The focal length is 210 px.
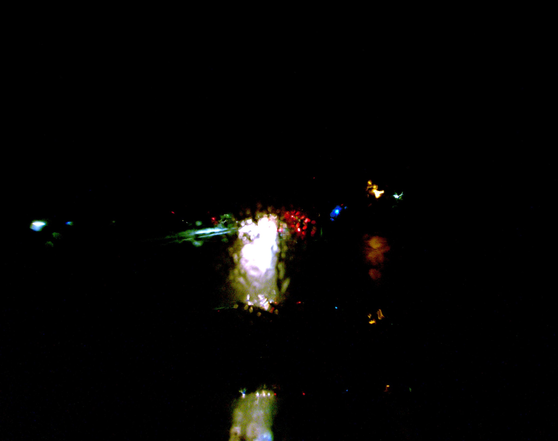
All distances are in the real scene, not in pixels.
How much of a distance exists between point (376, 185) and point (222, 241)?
1598 cm

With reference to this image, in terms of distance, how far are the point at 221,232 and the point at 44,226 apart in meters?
31.1

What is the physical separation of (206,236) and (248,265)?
50.3 feet

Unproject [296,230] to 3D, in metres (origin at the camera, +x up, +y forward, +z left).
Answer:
(-0.63, 12.48, -0.79)

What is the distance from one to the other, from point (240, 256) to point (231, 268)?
6.93ft

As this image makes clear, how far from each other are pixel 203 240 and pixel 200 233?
5173 millimetres

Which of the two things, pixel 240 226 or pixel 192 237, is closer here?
pixel 192 237

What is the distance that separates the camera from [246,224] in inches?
843

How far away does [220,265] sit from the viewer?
7159 millimetres

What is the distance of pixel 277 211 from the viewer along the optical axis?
12.5 m

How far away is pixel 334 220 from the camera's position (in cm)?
4754

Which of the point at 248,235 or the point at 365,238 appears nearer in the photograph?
the point at 365,238

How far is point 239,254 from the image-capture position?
9430 mm

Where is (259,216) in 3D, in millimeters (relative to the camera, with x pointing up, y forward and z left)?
(243, 21414, 2399)

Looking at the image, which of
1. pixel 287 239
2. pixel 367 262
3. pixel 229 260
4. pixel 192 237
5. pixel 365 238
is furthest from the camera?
pixel 192 237

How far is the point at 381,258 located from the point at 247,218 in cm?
1499

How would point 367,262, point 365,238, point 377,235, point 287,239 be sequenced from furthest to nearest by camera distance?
1. point 377,235
2. point 365,238
3. point 287,239
4. point 367,262

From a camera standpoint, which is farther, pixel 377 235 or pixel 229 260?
pixel 377 235

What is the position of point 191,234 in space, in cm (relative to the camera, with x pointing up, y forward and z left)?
(-130, 1850, 811)

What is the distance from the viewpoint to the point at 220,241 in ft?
52.8

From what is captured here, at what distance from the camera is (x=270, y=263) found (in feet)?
24.3

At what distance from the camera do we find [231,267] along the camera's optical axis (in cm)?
692

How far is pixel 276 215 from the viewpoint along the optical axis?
12460 mm
